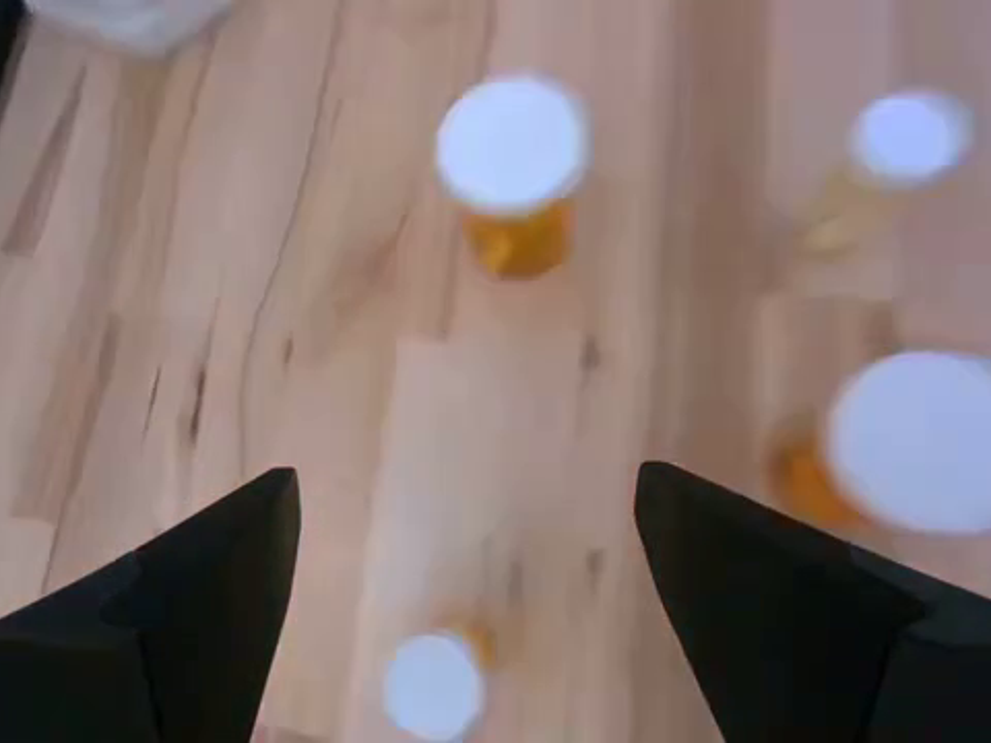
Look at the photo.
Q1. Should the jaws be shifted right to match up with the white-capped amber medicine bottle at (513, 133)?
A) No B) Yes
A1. B

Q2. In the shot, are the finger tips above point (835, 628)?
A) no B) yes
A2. B

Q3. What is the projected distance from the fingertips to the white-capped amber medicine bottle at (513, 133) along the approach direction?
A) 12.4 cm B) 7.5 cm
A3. A

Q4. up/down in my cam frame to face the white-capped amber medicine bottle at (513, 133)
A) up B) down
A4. A

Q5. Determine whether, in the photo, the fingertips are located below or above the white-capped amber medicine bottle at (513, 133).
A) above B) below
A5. B

